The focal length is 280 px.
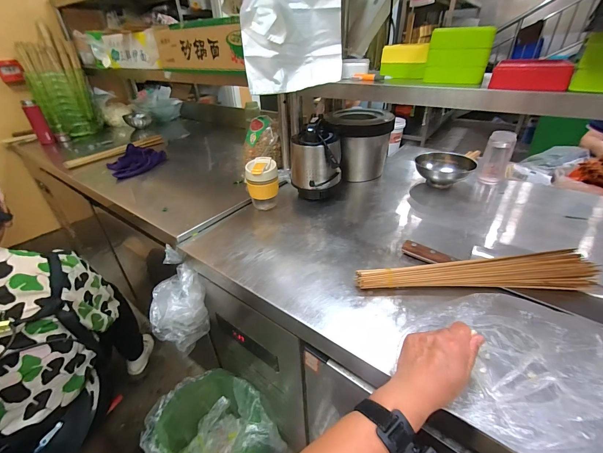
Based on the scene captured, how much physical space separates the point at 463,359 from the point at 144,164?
1.111 m

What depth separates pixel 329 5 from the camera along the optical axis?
68.0 centimetres

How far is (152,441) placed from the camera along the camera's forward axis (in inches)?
28.30

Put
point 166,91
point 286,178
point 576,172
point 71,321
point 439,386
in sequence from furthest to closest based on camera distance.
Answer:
point 166,91 > point 576,172 > point 286,178 > point 71,321 > point 439,386

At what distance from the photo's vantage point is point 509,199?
0.873 m

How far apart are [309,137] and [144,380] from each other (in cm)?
116.0

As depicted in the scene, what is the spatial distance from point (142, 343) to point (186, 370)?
0.691 feet

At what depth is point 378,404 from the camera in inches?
12.53

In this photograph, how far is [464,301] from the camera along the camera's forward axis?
42.8 centimetres

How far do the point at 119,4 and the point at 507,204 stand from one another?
2.149 meters

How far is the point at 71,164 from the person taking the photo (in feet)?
3.525

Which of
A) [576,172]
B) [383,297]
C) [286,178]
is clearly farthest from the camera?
[576,172]

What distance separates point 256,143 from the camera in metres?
0.907

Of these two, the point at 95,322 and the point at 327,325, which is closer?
the point at 327,325

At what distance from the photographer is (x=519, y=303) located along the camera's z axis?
391 millimetres

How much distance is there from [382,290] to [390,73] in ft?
1.811

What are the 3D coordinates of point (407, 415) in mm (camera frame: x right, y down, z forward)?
(116, 206, 310)

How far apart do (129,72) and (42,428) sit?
1979mm

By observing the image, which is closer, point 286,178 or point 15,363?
point 15,363

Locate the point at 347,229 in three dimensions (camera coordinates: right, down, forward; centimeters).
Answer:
(11.1, 0.8, 67.9)

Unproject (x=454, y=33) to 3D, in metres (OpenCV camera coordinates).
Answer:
(0.315, -0.397, 0.583)

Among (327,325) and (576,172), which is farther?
(576,172)

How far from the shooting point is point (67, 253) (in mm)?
695
